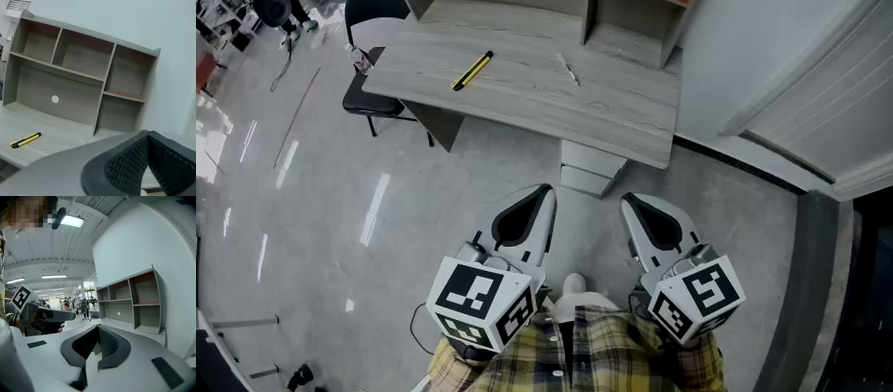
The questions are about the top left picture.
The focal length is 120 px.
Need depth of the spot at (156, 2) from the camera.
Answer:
599 millimetres
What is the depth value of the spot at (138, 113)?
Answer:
747 millimetres
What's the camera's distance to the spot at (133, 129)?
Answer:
773 millimetres
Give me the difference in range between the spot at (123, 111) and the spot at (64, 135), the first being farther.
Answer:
126 millimetres
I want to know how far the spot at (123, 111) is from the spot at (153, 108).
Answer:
226 millimetres
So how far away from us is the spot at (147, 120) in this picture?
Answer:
824 millimetres
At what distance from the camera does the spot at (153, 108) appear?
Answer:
797 millimetres
